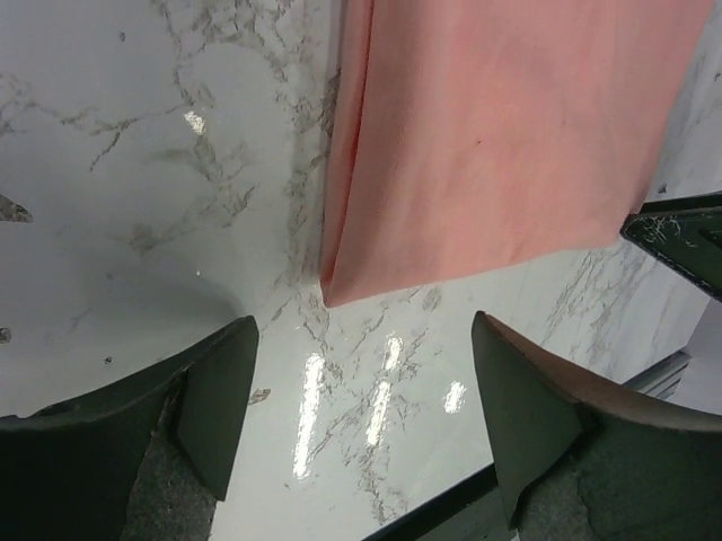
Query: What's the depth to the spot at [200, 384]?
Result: 99 millimetres.
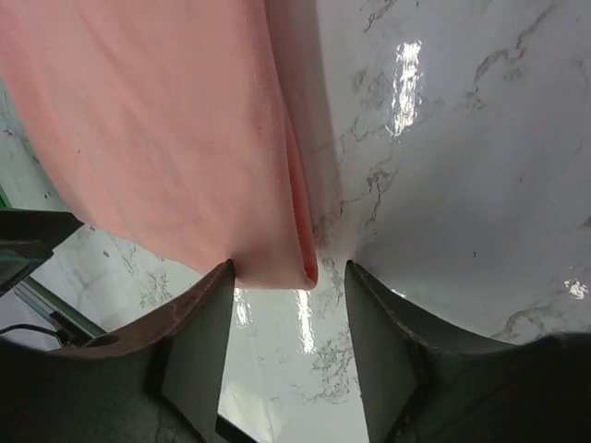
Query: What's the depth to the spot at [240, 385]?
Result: 267 millimetres.
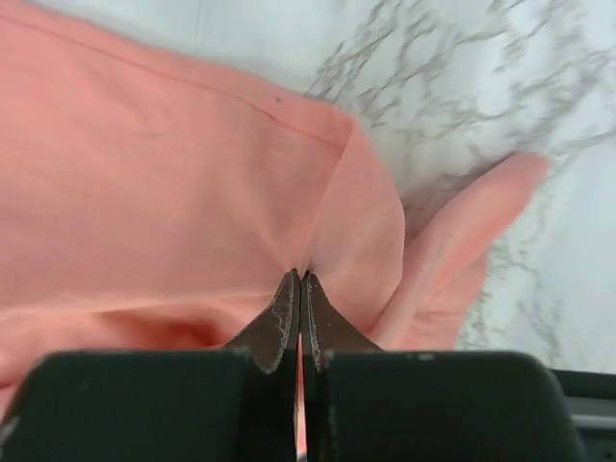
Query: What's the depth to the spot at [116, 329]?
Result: 177 millimetres.
